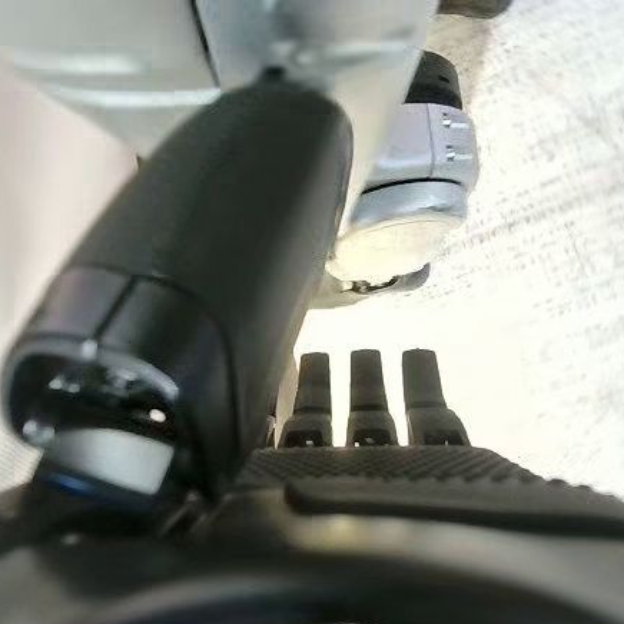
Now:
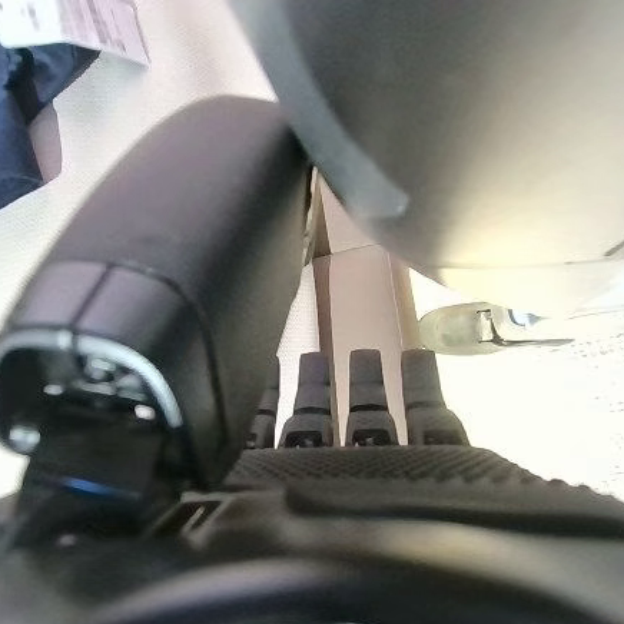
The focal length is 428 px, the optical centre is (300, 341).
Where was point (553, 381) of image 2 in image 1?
[409, 323]
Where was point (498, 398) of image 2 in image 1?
[366, 344]
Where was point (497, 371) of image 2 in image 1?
[363, 319]
